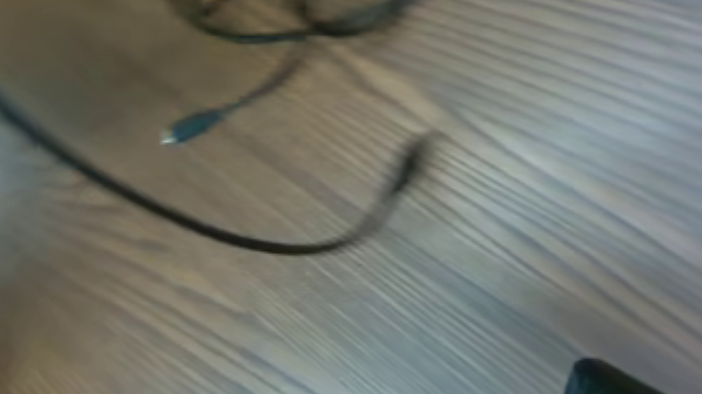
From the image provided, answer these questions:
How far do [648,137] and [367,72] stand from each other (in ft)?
0.459

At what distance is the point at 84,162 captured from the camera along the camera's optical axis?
458 mm

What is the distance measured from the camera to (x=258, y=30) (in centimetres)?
40.8

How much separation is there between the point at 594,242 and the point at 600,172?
0.107ft

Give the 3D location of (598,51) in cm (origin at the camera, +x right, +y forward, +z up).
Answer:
(11.5, 34.1, 7.0)

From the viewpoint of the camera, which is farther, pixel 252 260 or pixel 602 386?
pixel 252 260

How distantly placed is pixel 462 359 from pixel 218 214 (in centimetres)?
16.2

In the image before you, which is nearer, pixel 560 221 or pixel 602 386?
pixel 602 386

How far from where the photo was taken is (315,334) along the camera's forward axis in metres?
0.397

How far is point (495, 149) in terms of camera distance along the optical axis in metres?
0.359

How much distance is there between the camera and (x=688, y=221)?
330 mm

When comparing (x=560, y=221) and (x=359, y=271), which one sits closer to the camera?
(x=560, y=221)

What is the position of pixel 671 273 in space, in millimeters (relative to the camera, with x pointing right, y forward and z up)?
(139, 333, -33)

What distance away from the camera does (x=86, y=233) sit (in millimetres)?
459

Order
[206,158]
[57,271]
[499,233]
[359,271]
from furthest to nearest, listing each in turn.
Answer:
[57,271] → [206,158] → [359,271] → [499,233]

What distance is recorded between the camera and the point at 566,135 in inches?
13.67

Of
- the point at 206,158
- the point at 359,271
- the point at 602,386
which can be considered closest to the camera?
the point at 602,386

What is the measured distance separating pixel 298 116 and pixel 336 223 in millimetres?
66

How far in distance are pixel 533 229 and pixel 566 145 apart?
4.4cm

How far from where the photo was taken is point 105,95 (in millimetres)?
454

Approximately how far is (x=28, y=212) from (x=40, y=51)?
123mm

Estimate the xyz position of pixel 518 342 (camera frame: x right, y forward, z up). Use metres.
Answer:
(0.079, 0.356, -0.070)

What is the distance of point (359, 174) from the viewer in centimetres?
38.6
